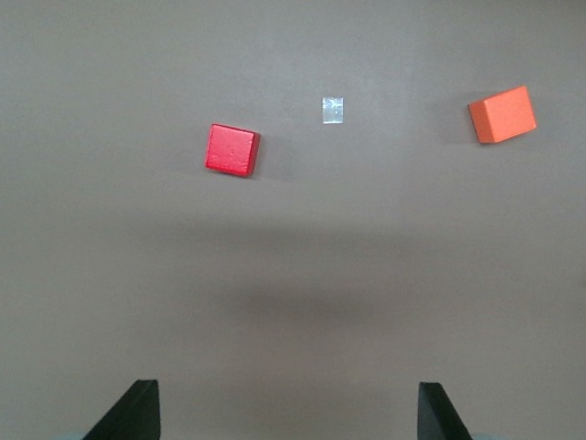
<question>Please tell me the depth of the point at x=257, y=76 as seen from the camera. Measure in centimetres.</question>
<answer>51.6 centimetres or so.</answer>
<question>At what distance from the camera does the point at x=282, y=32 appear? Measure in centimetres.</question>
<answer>Somewhere near 50.6 centimetres.</answer>
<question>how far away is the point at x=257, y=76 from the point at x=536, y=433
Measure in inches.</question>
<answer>Looks like 23.3 inches.</answer>
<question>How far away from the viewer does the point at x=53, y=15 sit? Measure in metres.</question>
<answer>The point at x=53, y=15 sits about 0.513 metres away.</answer>
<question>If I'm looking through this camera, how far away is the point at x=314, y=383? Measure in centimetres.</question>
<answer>About 57.1 centimetres.</answer>
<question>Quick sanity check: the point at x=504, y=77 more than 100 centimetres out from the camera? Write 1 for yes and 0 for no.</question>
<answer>0</answer>
